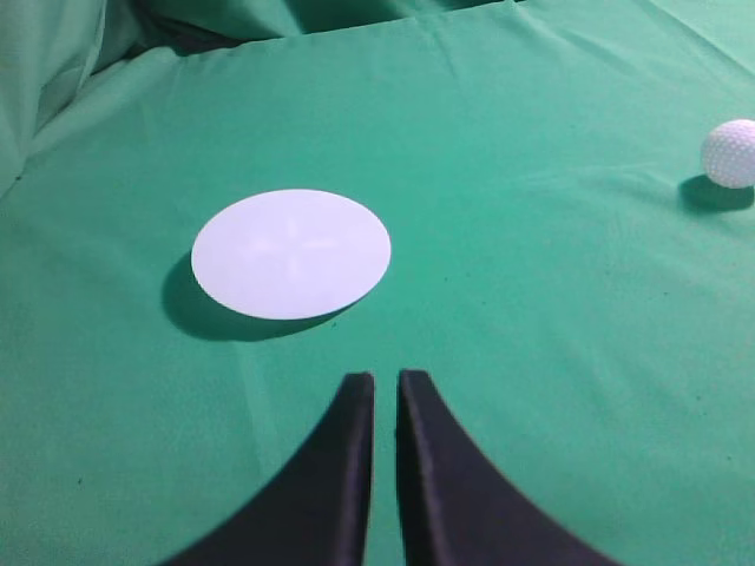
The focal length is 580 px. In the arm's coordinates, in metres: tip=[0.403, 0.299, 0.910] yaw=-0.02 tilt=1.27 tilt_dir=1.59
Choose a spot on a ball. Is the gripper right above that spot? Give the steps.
Ball: pixel (729, 144)
Spot straight below the gripper: below the image
Offset right in the image ≈ 0.186 m
Offset up in the image ≈ 0.228 m
Image right, in the arm's axes = (cos(yaw), sin(yaw)) = (cos(-0.02), sin(-0.02)) = (1.000, -0.020)
Image up, in the arm's axes = (-sin(yaw), cos(yaw)) = (0.020, 1.000)
Move = offset right * image right + offset up * image up = 0.186 * (1.000, -0.020) + 0.228 * (0.020, 1.000) = (0.191, 0.224) m
Goal = tip + move = (0.403, 0.299) + (0.191, 0.224) = (0.594, 0.523) m
Length of the move = sqrt(0.191^2 + 0.224^2) = 0.294 m
Lined up (within 0.02 m)? 0.294 >= 0.02, so no
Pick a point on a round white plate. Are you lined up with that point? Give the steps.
Round white plate: pixel (295, 254)
Spot straight below the gripper: below the image
Offset right in the image ≈ -0.066 m
Offset up in the image ≈ 0.199 m
Image right, in the arm's axes = (cos(yaw), sin(yaw)) = (cos(-0.02), sin(-0.02)) = (1.000, -0.020)
Image up, in the arm's axes = (-sin(yaw), cos(yaw)) = (0.020, 1.000)
Move = offset right * image right + offset up * image up = -0.066 * (1.000, -0.020) + 0.199 * (0.020, 1.000) = (-0.062, 0.200) m
Goal = tip + move = (0.403, 0.299) + (-0.062, 0.200) = (0.341, 0.499) m
Length of the move = sqrt((-0.062)^2 + 0.200^2) = 0.209 m
Lined up (within 0.02 m)? 0.209 >= 0.02, so no
